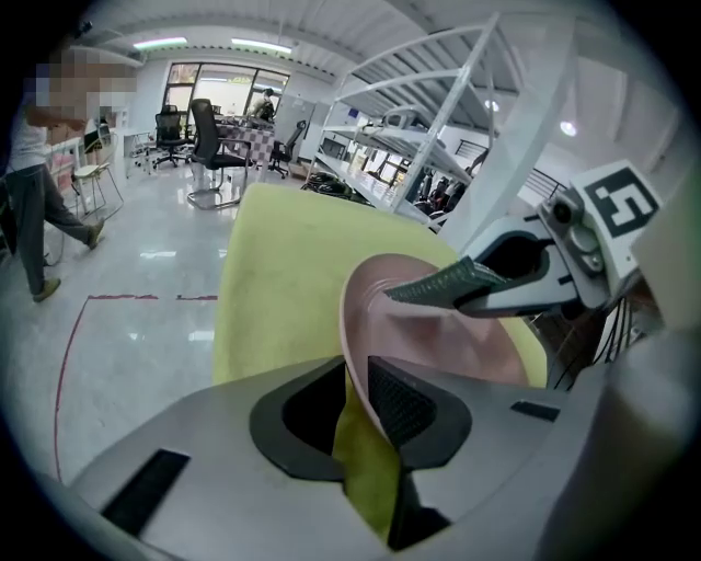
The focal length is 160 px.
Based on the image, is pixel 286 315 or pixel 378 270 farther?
pixel 378 270

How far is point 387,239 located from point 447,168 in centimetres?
106.2

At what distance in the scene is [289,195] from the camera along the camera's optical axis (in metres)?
0.32

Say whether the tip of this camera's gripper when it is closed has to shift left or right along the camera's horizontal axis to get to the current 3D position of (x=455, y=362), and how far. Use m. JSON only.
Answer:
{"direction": "right", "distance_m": 0.101}

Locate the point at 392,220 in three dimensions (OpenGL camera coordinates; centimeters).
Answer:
(11.9, 17.4, -48.0)

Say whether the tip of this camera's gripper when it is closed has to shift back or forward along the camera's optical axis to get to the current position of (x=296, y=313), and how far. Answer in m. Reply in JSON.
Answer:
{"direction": "forward", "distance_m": 0.028}

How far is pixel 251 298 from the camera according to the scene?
125 millimetres

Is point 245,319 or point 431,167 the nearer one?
point 245,319

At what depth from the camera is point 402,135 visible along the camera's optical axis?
0.72m

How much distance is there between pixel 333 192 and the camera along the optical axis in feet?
6.32

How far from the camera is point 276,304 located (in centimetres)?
13.5

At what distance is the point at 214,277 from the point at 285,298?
3.548 ft

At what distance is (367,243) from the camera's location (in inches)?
11.60

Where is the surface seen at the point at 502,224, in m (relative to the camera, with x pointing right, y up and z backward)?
(0.147, 0.053, -0.126)

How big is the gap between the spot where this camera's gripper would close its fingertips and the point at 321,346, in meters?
0.04

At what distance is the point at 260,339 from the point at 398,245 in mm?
314

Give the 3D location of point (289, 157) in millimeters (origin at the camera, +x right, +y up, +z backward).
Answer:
(-1216, 2303, -2620)

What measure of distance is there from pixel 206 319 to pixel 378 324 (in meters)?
0.98

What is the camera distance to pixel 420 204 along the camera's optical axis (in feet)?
4.99

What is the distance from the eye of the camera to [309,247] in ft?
0.71

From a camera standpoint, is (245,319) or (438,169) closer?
(245,319)

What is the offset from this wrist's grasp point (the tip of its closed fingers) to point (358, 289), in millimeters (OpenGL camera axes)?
(-3, 42, -39)

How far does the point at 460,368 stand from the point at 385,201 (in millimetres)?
1017

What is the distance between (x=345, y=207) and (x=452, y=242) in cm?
92.4

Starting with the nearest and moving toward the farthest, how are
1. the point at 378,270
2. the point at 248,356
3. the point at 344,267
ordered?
the point at 248,356 → the point at 378,270 → the point at 344,267

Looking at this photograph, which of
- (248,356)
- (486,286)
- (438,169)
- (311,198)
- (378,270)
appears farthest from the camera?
(438,169)

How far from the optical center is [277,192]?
12.17 inches
